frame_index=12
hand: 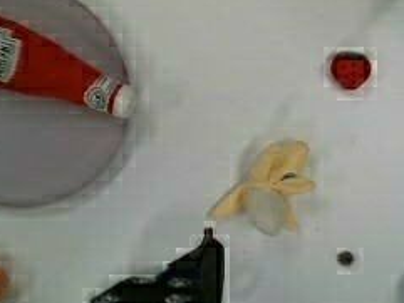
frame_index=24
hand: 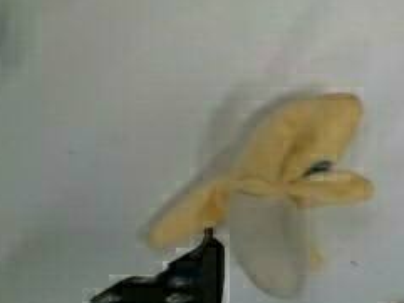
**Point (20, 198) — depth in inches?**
Around 11.6 inches

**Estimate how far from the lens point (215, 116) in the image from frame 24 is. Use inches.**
Around 11.1 inches

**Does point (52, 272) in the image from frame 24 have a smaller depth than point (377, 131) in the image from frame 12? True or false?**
True

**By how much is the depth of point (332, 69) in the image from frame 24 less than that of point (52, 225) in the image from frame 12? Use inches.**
12.2 inches

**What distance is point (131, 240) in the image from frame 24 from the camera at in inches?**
Around 11.1 inches

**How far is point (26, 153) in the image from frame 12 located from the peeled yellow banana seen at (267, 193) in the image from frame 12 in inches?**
Around 10.3 inches

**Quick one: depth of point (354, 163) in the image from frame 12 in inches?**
Around 22.3 inches

